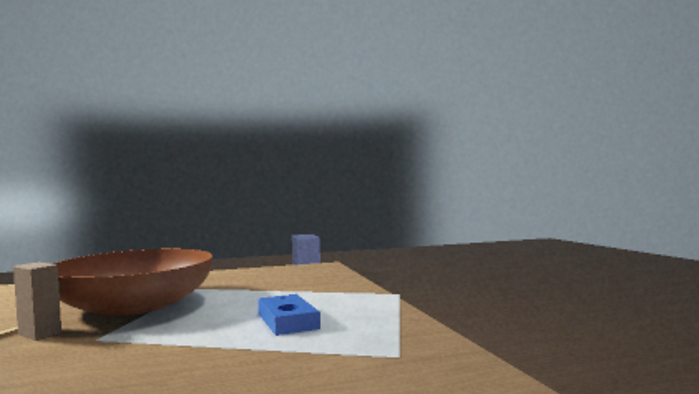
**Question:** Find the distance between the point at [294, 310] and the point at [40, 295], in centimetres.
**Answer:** approximately 27.3 centimeters

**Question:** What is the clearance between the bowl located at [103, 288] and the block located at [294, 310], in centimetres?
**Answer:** approximately 8.5 centimeters

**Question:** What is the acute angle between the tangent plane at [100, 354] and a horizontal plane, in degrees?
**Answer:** approximately 0°

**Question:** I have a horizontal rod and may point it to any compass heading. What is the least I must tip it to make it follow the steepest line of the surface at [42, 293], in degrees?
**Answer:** approximately 90°

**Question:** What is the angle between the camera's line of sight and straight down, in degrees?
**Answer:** approximately 88°

